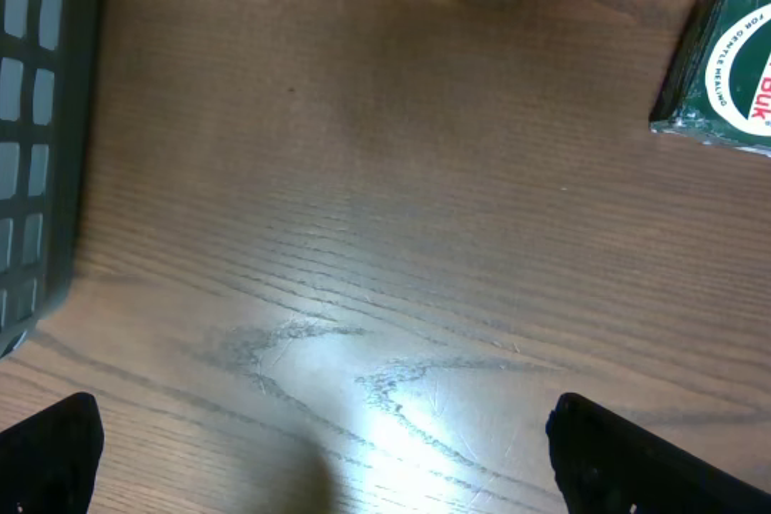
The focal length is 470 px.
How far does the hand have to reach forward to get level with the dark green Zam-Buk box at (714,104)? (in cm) 14.6 centimetres
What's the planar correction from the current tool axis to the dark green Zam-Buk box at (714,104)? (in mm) right by 178 millimetres, then up by 43 millimetres
